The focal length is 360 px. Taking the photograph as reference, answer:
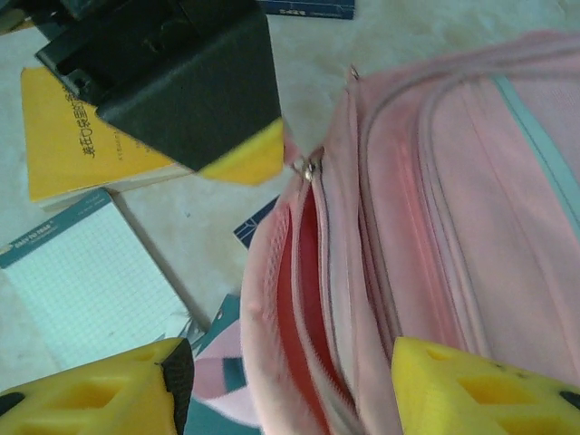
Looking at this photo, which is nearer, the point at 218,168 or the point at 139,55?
the point at 139,55

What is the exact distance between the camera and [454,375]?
70 mm

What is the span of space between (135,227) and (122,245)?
0.84 inches

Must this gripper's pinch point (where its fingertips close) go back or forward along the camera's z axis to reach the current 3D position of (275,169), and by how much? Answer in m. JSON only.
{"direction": "forward", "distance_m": 0.057}

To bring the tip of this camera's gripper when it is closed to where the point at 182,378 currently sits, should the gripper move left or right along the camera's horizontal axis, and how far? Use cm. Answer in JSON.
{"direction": "left", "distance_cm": 2.7}

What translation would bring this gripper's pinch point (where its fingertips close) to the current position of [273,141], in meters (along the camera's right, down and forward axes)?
(-0.007, -0.064, 0.034)

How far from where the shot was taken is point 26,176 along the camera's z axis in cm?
30.3

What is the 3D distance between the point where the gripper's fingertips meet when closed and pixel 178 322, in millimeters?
183

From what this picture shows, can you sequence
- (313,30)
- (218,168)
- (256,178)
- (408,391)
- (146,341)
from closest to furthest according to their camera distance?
(408,391) → (218,168) → (256,178) → (146,341) → (313,30)

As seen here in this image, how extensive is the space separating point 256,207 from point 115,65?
0.658 feet

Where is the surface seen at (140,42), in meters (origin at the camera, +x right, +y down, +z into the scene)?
(-0.044, -0.052, 0.103)

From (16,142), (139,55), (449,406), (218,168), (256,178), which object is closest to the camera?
(449,406)

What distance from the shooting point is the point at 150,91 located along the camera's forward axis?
104 mm

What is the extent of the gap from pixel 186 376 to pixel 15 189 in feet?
0.98

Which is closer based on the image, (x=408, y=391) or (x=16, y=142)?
(x=408, y=391)

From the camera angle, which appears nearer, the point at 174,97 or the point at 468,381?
the point at 468,381

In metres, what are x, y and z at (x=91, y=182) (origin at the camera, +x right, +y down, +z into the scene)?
(-0.160, -0.031, 0.285)

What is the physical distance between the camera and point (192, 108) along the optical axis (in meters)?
0.11

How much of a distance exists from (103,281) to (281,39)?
28.6 centimetres

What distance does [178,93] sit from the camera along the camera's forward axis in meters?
0.11

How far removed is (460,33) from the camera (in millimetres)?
380

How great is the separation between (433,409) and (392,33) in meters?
0.40

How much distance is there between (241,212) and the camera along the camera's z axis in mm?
299

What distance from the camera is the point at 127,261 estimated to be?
0.886ft

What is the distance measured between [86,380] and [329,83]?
0.33 metres

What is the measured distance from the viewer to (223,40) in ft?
0.34

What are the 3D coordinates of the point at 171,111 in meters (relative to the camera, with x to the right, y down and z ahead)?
(-0.037, -0.034, 0.109)
